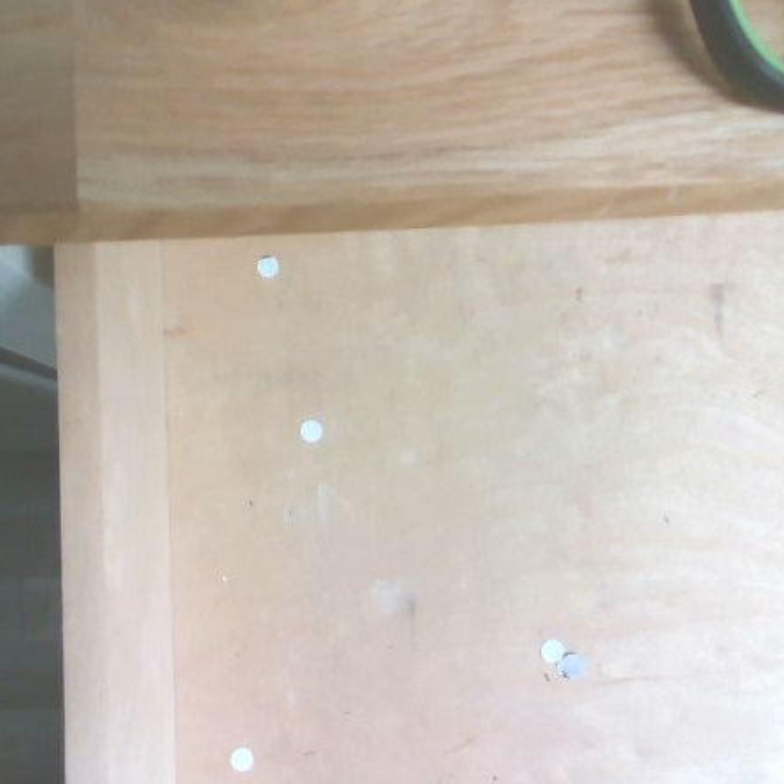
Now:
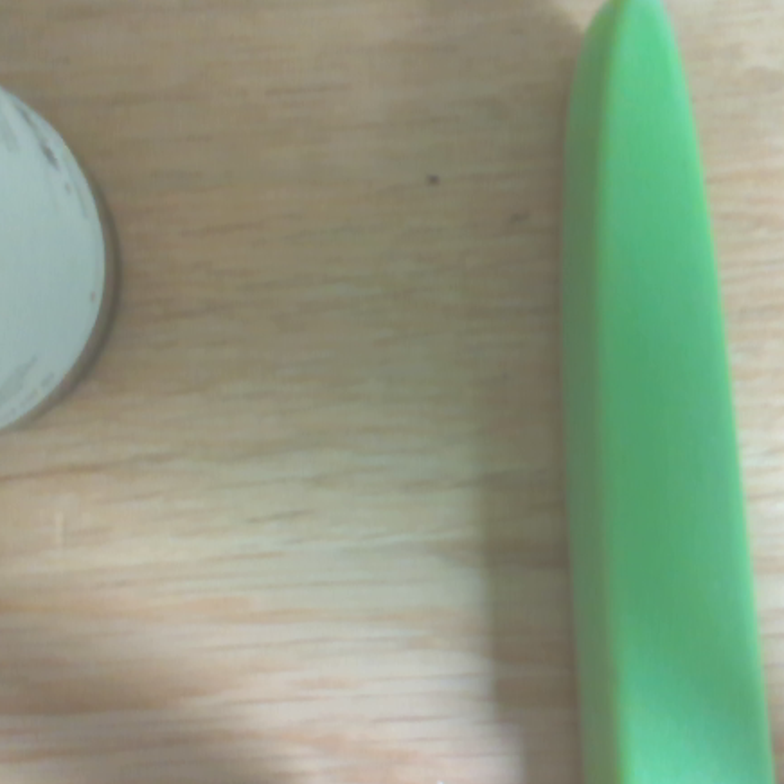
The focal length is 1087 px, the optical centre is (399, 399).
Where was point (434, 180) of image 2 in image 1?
out of view
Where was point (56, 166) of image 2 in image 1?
out of view
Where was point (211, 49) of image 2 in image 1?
out of view
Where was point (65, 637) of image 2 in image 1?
out of view
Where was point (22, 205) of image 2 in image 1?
out of view
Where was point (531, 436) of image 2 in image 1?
out of view
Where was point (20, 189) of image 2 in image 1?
out of view
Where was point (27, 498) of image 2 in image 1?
out of view
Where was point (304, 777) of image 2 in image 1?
out of view
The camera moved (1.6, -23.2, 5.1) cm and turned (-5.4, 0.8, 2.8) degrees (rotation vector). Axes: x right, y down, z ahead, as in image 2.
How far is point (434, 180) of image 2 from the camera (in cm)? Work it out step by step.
Same point in image 1: out of view, so can't triangulate
Depth ~ 14.8 cm
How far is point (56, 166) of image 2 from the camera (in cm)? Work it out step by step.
Same point in image 1: out of view, so can't triangulate
Depth ~ 12.4 cm
